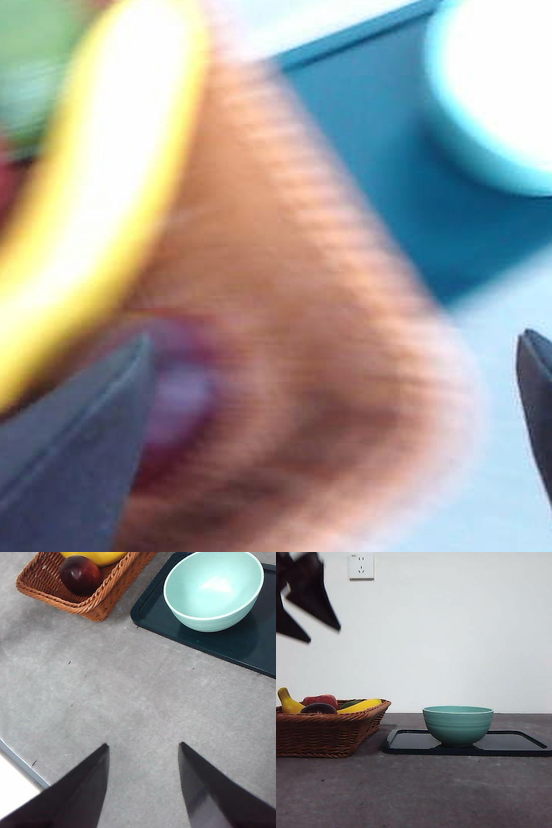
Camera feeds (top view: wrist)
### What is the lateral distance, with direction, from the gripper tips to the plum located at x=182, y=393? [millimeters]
left: 50 millimetres

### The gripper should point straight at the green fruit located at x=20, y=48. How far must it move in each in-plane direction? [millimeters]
left: 126 millimetres / up: 26 millimetres

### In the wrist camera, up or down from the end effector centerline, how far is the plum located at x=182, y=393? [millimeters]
down: 66 millimetres

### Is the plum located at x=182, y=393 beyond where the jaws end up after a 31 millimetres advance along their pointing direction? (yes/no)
yes

